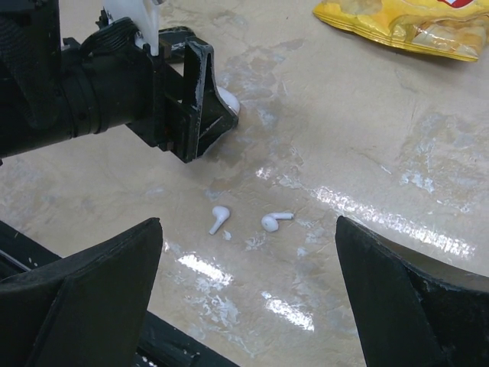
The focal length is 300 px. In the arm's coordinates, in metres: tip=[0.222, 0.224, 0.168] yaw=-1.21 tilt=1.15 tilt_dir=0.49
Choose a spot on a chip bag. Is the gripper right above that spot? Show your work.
Chip bag: pixel (451, 28)
Going straight down, the gripper lands at: (291, 245)
Error right in the image ≈ 0.151 m
Error up in the image ≈ 0.180 m
Image right, in the arm's axes = (cos(yaw), sin(yaw)) = (cos(-1.21), sin(-1.21)) = (0.353, -0.936)
Image up, in the arm's axes = (-sin(yaw), cos(yaw)) = (0.936, 0.353)
Move = error right × image right + error up × image up = 0.151 × (0.353, -0.936) + 0.180 × (0.936, 0.353) = (0.222, -0.078) m
Goal = tip + move = (0.222, 0.224) + (0.222, -0.078) = (0.444, 0.146) m
Distance to move = √(0.222² + (-0.078)²) = 0.235 m
Lined up (within 0.02 m)? 0.235 ≥ 0.02, so no
